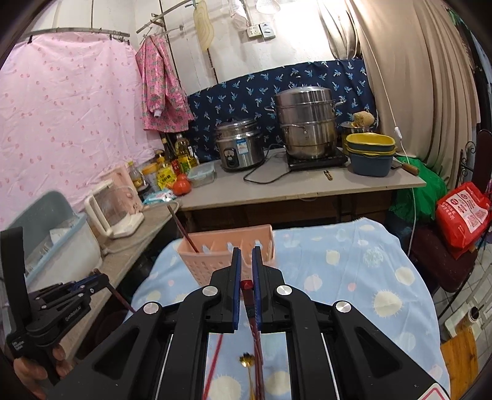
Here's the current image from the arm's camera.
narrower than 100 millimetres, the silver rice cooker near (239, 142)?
no
